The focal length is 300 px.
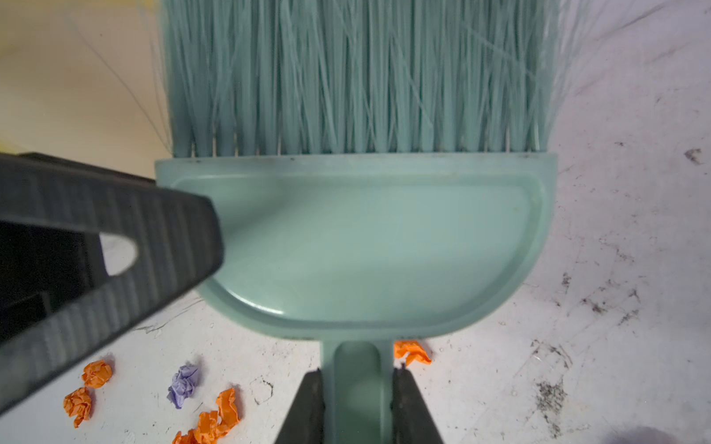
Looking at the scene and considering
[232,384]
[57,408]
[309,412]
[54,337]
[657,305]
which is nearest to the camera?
[54,337]

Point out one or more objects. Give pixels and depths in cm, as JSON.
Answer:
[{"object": "green brush", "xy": [363, 244], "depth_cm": 8.8}]

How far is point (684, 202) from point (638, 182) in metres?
0.025

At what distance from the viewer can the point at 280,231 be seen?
88 millimetres

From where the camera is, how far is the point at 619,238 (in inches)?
7.52

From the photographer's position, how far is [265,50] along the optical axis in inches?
3.36

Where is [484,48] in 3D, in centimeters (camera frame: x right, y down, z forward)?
(3.7, -4.7, 8.4)

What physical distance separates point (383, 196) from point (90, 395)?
1.441 feet

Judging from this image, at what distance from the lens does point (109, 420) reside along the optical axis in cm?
31.6

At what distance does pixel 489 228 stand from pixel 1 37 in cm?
25.3

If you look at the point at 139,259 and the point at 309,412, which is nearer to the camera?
the point at 139,259

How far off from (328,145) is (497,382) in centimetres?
18.9

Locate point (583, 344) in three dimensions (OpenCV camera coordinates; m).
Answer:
(0.140, 0.070, 0.184)

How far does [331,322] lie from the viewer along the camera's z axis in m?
0.090

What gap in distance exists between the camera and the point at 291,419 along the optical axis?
0.074m

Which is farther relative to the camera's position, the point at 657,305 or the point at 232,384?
the point at 232,384

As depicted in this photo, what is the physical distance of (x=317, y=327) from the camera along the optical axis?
89 mm

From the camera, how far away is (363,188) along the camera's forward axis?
0.087 metres
